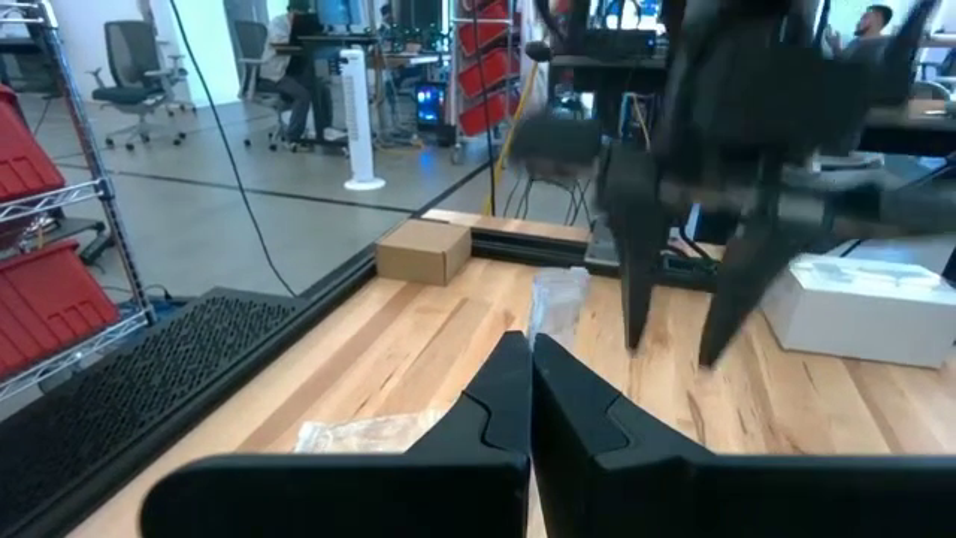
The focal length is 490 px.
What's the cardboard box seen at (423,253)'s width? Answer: 135 mm
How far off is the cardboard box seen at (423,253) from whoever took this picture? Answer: 657 mm
